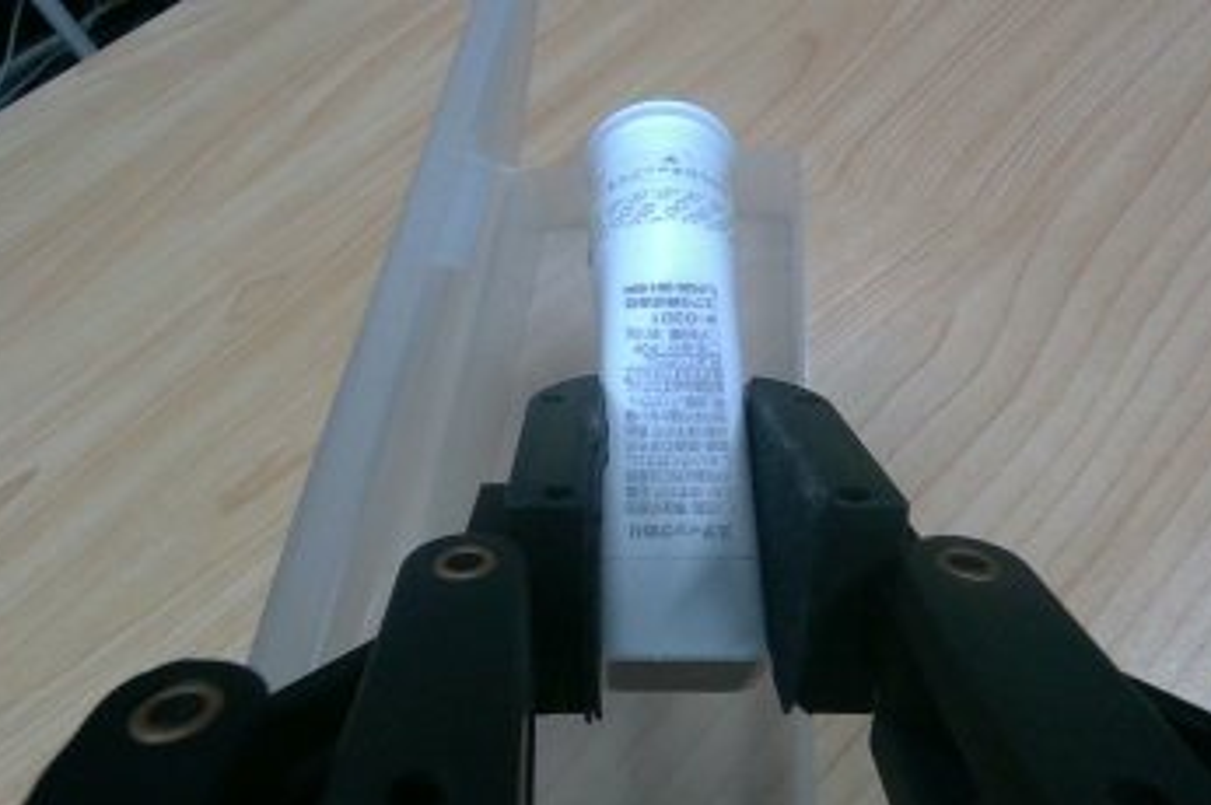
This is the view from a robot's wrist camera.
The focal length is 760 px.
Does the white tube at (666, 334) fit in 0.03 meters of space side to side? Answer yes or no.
yes
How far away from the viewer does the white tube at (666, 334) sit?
Seen from the camera, the white tube at (666, 334) lies at a depth of 0.104 meters.
